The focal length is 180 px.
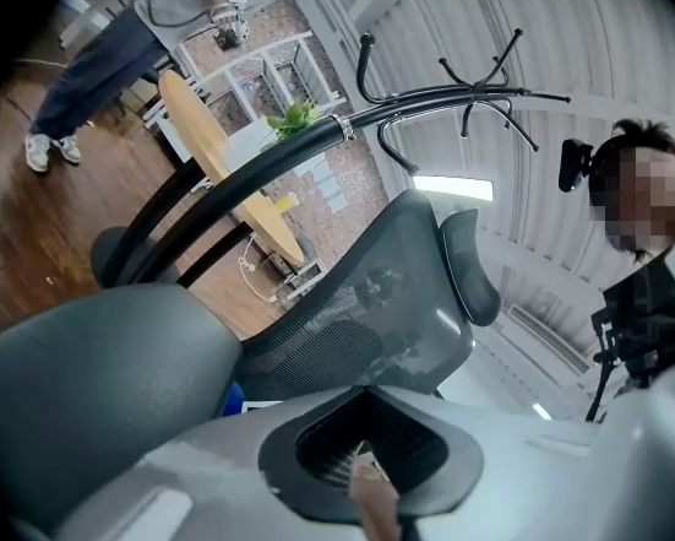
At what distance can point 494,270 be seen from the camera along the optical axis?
2.10 meters

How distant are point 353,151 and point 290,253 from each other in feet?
8.18

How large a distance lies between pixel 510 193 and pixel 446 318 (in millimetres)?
2040

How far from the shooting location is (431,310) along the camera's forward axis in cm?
36.9

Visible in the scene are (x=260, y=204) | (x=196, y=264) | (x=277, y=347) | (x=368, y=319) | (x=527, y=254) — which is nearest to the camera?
(x=277, y=347)

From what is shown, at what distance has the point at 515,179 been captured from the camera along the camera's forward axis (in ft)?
4.16

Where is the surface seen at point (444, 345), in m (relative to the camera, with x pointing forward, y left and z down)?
(0.391, -0.263, 0.183)

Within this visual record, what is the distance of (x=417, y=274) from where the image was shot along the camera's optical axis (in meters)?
0.34

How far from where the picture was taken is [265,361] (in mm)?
250

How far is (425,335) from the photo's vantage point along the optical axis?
365 millimetres

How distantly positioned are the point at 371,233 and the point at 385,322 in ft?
0.52

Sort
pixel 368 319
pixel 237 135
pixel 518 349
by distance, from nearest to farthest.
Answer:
pixel 368 319, pixel 237 135, pixel 518 349

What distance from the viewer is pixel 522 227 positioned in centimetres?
143.3

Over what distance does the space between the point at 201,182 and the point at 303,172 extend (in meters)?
1.53

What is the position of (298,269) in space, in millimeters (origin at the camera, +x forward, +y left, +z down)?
(2638, 559, -21)

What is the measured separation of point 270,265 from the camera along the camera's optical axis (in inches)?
97.90

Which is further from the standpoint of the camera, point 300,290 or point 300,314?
point 300,290

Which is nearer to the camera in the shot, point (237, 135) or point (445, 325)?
point (445, 325)

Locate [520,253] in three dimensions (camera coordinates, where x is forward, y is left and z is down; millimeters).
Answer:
(1521, -2022, -249)

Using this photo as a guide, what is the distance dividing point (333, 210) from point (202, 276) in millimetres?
1956

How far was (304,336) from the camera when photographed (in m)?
0.26

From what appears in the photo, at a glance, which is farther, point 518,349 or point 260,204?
point 518,349

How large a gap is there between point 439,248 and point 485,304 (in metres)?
0.24
